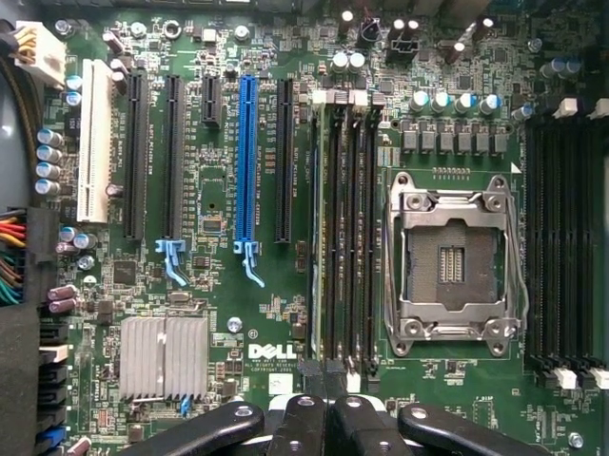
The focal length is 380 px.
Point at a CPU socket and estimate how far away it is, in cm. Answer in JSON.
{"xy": [448, 258], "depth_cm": 21.3}
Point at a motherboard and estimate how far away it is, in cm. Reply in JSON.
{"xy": [214, 189], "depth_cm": 21.2}
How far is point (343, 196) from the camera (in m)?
0.21
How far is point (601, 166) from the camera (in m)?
0.22
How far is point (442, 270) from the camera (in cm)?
21.3
